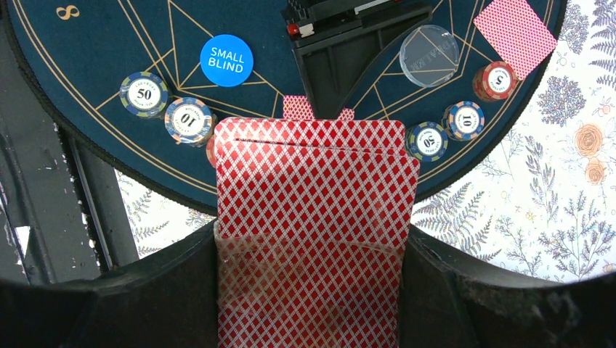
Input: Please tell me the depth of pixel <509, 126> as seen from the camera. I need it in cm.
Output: 35.1 cm.
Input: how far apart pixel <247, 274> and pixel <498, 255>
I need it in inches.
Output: 13.9 in.
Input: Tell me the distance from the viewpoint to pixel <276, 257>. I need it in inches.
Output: 4.2 in.
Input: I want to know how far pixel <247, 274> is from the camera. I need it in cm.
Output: 10.6 cm.
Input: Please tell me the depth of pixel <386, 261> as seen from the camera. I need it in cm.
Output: 10.7 cm.
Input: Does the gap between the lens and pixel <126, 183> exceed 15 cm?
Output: Yep.
